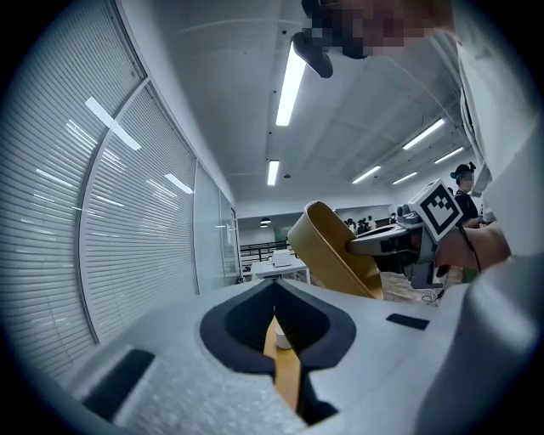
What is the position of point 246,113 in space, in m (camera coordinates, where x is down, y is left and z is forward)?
(-2.011, 0.491, 2.054)

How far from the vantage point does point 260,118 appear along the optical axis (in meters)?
2.21

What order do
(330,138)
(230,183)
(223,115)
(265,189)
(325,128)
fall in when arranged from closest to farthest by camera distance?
(223,115), (325,128), (330,138), (230,183), (265,189)

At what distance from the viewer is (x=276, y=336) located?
454 millimetres

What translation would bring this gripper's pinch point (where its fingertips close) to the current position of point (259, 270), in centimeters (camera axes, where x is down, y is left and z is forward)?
(85.7, 22.5, 198.3)

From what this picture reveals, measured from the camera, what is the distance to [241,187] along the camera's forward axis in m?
4.58

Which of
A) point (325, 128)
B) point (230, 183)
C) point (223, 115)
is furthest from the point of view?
point (230, 183)

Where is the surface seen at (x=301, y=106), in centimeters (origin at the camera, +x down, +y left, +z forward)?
(-220.6, -57.4, 205.1)

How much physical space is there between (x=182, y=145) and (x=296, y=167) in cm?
379.4

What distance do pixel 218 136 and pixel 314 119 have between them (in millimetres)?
2169

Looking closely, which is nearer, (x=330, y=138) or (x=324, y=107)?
(x=324, y=107)

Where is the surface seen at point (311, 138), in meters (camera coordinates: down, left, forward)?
(-2.068, -1.015, 2.952)

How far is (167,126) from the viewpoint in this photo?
30.75 inches

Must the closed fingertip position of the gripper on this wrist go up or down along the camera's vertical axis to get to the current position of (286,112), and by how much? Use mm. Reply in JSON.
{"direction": "up", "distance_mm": 1478}

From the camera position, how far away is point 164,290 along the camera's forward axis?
2.246 feet

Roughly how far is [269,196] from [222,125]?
2.85m

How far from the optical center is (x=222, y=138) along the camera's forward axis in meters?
2.57

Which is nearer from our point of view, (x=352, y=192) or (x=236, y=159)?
(x=236, y=159)

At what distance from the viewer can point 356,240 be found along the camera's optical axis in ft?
0.62

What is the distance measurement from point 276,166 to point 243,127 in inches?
44.28

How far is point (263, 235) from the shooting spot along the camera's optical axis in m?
5.13

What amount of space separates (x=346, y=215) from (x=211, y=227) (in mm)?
5421

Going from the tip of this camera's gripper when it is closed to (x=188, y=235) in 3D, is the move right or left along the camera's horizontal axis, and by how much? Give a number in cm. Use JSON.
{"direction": "left", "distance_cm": 87.7}

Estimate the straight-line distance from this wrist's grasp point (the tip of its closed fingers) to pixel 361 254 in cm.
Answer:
15.1

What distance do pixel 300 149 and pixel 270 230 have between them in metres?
3.20

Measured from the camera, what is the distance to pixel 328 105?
2.00 metres

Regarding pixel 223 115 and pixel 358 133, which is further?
pixel 358 133
